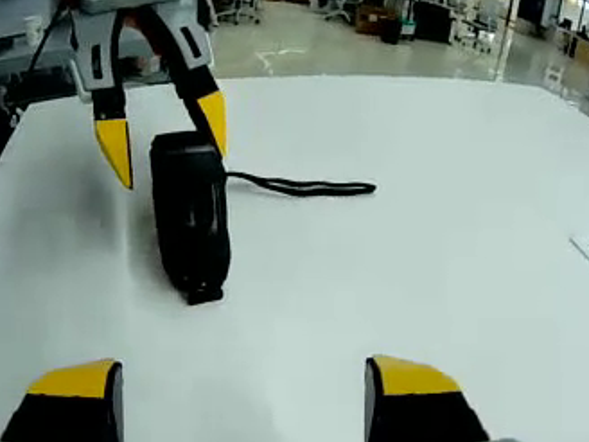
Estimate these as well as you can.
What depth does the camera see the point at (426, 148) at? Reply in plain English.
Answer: Approximately 44.3 centimeters.
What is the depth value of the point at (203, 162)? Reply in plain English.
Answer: The depth is 21.8 centimeters.
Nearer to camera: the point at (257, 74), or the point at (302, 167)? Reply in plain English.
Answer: The point at (302, 167) is nearer the lens.
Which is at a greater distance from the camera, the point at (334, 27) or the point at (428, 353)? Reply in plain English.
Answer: That's the point at (334, 27).
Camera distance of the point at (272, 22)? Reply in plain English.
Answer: The depth is 445.9 centimeters.
